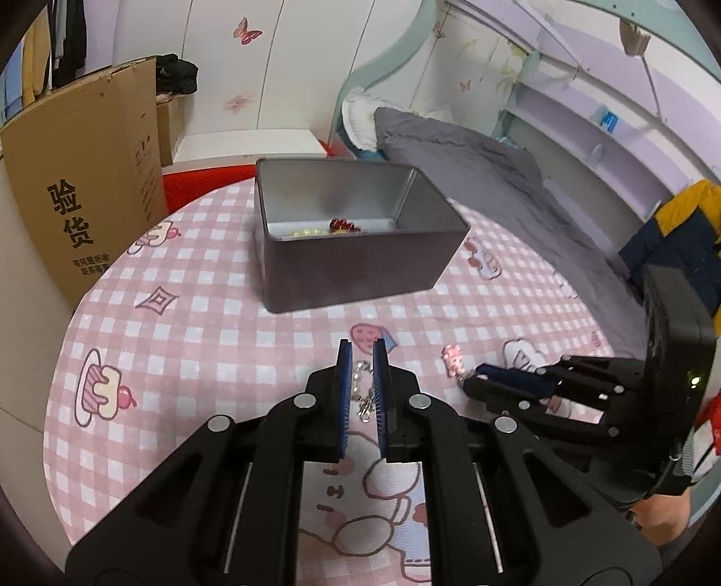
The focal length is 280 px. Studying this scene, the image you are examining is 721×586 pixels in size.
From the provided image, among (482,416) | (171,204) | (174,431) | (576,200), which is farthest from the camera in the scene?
(576,200)

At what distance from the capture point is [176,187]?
0.835m

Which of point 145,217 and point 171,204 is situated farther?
point 171,204

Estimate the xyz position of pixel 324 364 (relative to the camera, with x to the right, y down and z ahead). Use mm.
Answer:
(-24, 54, 167)

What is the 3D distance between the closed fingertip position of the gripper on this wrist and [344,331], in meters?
0.057

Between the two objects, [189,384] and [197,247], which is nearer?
[189,384]

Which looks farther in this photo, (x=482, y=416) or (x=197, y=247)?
(x=197, y=247)

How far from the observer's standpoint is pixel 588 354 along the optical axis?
236mm

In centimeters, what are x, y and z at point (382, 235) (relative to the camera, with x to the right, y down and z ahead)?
(1.1, -2.4, 15.8)

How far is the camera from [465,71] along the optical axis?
47.42 inches

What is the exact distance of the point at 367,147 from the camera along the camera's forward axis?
1091 millimetres

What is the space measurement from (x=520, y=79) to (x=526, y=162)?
0.648m

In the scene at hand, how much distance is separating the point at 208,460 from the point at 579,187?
1.808 m

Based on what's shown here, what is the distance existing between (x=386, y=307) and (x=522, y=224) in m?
0.868

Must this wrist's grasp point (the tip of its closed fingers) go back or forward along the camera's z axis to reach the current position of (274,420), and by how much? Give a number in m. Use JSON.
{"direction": "back", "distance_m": 0.062}

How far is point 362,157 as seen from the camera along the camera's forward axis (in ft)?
3.451

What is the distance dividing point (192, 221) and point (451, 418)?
247mm

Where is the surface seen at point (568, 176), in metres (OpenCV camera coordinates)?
(1.218, -0.595, 1.238)

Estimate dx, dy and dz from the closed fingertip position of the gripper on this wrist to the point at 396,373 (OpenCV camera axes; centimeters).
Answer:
(1.2, 0.0, -3.4)

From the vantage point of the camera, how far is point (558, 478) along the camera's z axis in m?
0.041

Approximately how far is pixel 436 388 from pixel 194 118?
1372 millimetres

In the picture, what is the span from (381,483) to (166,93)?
1132 millimetres

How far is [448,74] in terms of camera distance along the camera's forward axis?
3.927 feet

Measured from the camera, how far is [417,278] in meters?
0.211

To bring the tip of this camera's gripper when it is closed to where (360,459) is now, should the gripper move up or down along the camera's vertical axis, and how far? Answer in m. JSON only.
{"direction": "down", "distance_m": 0.066}

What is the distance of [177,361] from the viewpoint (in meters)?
0.137

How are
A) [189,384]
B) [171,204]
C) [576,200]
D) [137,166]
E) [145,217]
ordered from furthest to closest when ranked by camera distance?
[576,200] > [171,204] > [145,217] > [137,166] > [189,384]
